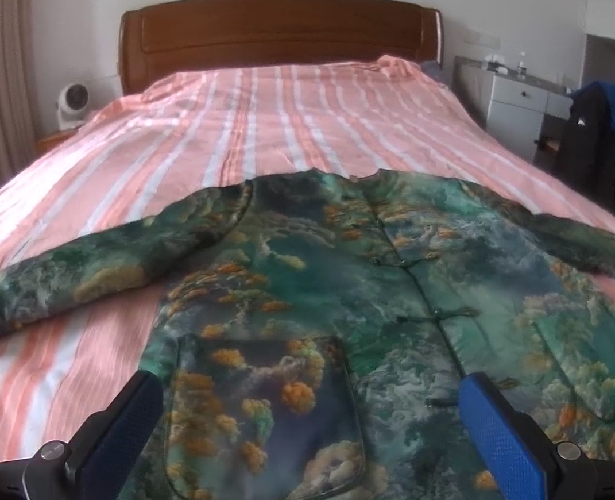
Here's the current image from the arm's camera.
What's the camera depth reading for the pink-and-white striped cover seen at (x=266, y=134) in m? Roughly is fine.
0.96
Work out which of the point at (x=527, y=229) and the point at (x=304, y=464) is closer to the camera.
point at (x=304, y=464)
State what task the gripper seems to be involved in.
It seems to be handling a garment that is laid out flat, perhaps to fold it.
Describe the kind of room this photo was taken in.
It looks like a bedroom.
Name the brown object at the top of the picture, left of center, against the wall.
It is a wooden headboard.
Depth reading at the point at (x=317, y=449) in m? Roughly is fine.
0.21
